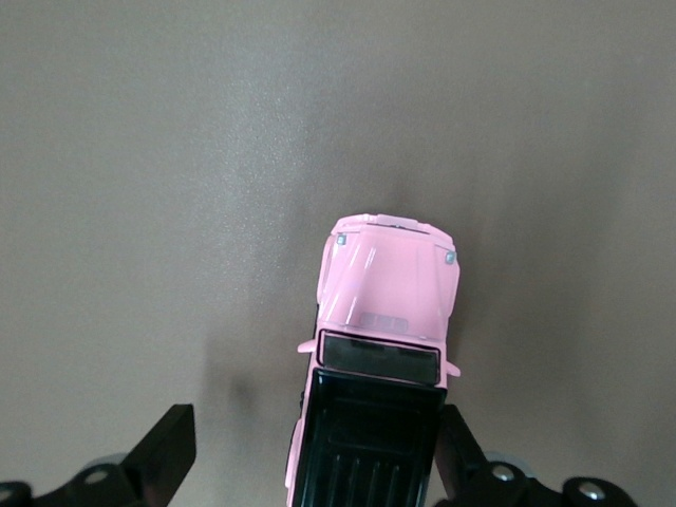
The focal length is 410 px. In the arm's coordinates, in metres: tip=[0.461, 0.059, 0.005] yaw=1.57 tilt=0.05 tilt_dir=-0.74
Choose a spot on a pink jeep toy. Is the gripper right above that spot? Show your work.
Pink jeep toy: at (386, 317)
Where the gripper would land: (315, 412)
Gap right in the picture ≈ 0.027 m
Gap up in the picture ≈ 0.044 m
Picture right, in the arm's axes = (cos(yaw), sin(yaw)) = (cos(1.57), sin(1.57)) = (0.001, 1.000)
Picture up, in the arm's axes = (-sin(yaw), cos(yaw)) = (-1.000, 0.001)
Move = gap right * picture right + gap up * picture up = 0.027 * (0.001, 1.000) + 0.044 * (-1.000, 0.001) = (-0.044, 0.027) m
Target = tip + move = (0.461, 0.059) + (-0.044, 0.027) = (0.417, 0.086) m
Length of the move = sqrt((-0.044)^2 + 0.027^2) = 0.052 m
Lined up (within 0.02 m)? 0.052 >= 0.02, so no
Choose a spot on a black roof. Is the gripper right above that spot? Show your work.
Black roof: at (368, 444)
Where the gripper would land: (315, 412)
Gap right in the picture ≈ 0.020 m
Gap up in the picture ≈ 0.008 m (measured parallel to the ground, though from here the point appears below the landing spot)
Picture right, in the arm's axes = (cos(yaw), sin(yaw)) = (cos(1.57), sin(1.57)) = (0.001, 1.000)
Picture up, in the arm's axes = (-sin(yaw), cos(yaw)) = (-1.000, 0.001)
Move = gap right * picture right + gap up * picture up = 0.020 * (0.001, 1.000) + 0.008 * (-1.000, 0.001) = (-0.008, 0.020) m
Target = tip + move = (0.461, 0.059) + (-0.008, 0.020) = (0.453, 0.079) m
Length of the move = sqrt((-0.008)^2 + 0.020^2) = 0.022 m
Lined up (within 0.02 m)? 0.022 >= 0.02, so no
